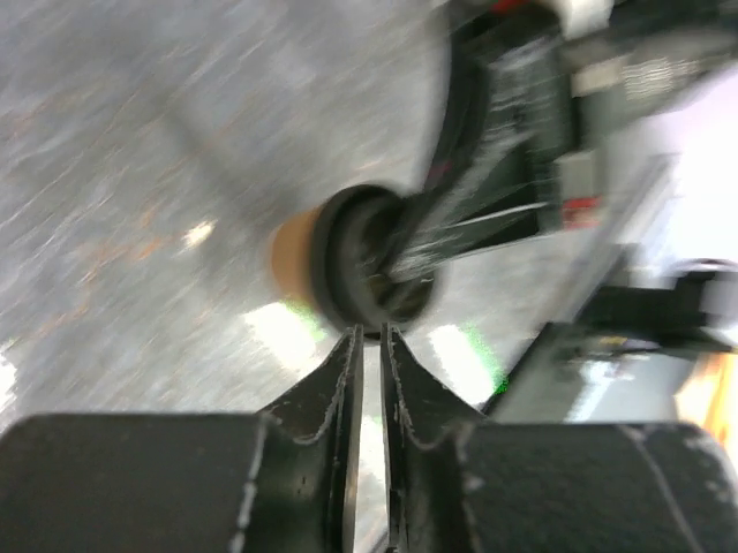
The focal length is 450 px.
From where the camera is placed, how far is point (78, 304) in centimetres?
24.7

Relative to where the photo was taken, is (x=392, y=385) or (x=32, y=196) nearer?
(x=392, y=385)

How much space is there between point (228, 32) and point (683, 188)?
0.720 meters

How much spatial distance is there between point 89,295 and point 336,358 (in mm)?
202

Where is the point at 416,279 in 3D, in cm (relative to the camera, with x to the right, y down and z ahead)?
(2.1, 0.1, 23.6)

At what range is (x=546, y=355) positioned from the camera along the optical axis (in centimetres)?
52.7

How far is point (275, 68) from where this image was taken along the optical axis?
31.5 centimetres

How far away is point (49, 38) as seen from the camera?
0.773 ft

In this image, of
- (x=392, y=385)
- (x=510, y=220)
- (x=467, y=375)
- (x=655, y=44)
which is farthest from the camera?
(x=467, y=375)

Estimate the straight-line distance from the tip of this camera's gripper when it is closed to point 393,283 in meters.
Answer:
0.086

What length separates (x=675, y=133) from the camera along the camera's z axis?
0.667 m

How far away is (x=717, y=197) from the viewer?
68.8 cm

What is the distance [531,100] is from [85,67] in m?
0.237

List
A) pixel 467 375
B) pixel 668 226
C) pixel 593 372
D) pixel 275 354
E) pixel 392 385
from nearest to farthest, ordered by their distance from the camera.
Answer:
pixel 392 385 < pixel 275 354 < pixel 467 375 < pixel 593 372 < pixel 668 226

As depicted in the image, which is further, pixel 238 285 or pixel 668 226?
pixel 668 226

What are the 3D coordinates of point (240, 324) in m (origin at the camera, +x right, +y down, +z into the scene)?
(-0.091, 0.031, 0.305)

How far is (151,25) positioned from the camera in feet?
0.871

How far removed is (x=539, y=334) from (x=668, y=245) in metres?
0.405

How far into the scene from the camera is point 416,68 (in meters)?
0.397

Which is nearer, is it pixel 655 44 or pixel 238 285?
pixel 655 44

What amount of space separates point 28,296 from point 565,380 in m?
0.540

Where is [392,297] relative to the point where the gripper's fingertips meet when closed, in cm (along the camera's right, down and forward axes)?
(1.0, -0.8, 8.5)

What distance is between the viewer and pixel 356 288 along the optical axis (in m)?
0.221

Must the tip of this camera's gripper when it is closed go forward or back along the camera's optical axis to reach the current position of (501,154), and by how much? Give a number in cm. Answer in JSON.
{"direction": "forward", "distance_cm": 3.1}

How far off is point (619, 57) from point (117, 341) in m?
0.285

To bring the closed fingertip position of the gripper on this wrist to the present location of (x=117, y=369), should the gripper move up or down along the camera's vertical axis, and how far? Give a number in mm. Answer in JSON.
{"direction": "down", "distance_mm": 34}

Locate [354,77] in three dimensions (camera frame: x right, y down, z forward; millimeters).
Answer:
(-17, -159, 357)
